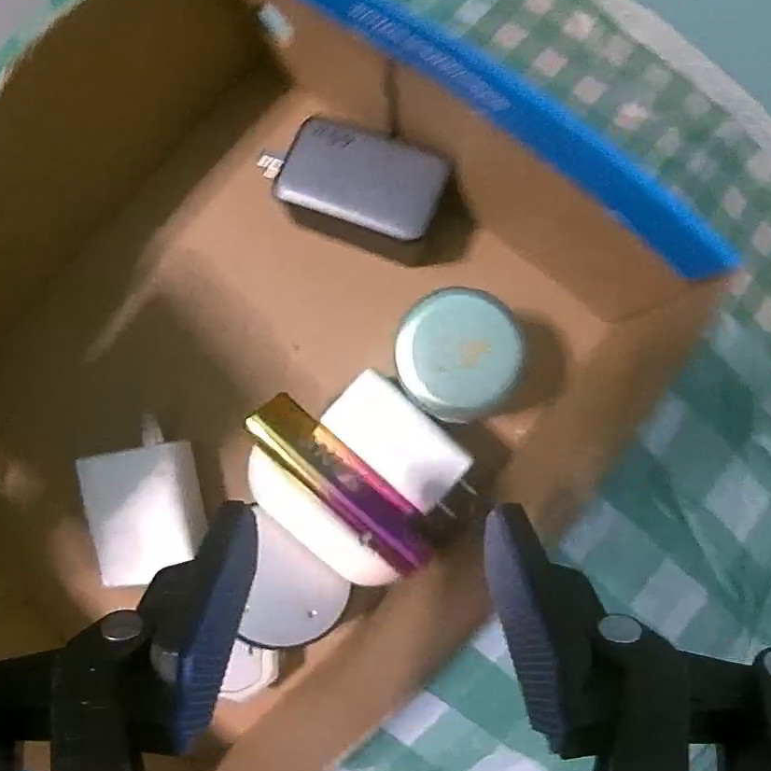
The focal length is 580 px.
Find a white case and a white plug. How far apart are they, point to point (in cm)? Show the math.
White case: pixel (311, 531), depth: about 19.7 cm
White plug: pixel (399, 444), depth: about 19.6 cm
Offset across the image: about 4.4 cm
Depth offset = 19.7 - 19.6 = 0.1 cm
Total distance = sqrt(offset across the image^2 + depth offset^2) = sqrt(4.4^2 + 0.1^2) = 4.4 cm
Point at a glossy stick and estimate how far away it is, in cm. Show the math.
Pixel: (341, 483)
Edges: (259, 406), (428, 560)
Apparent size = sqrt((428 - 259)^2 + (560 - 406)^2) = 229 px
Real size: about 7.9 cm
Distance from the camera = focal length * real size / apparent size = 580 * 7.9 / 229 = 20.0 cm
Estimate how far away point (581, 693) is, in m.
0.061
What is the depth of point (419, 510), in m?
0.195
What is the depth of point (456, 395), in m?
0.182
